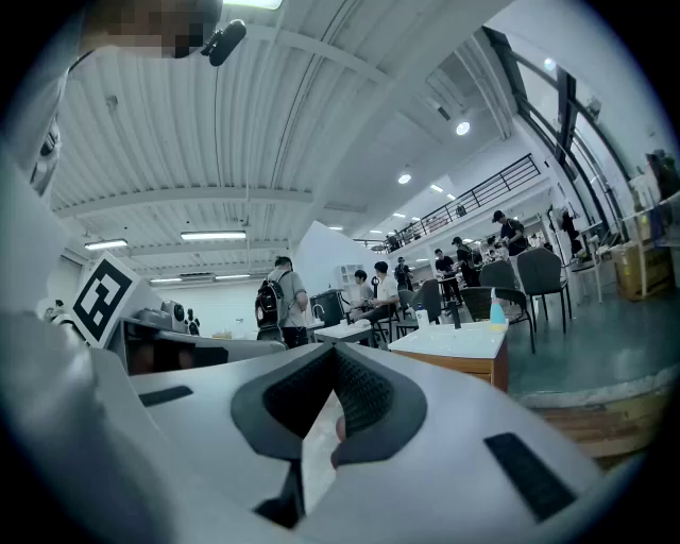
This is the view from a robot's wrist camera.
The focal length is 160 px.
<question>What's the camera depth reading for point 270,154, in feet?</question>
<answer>The camera is 5.4 feet from point 270,154.</answer>
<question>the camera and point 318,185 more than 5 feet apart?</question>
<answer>Yes.</answer>
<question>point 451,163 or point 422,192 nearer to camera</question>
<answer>It's point 451,163.</answer>
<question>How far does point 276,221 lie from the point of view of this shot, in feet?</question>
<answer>Estimated at 10.3 feet.</answer>
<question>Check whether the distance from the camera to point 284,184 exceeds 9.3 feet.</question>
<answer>No.</answer>
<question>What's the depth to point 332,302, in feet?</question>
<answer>Around 10.6 feet.</answer>
